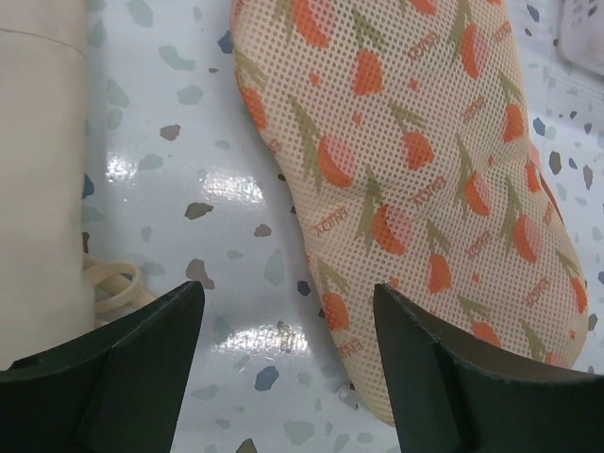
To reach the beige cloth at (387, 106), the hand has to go right.
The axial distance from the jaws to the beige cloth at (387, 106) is 0.099 m.
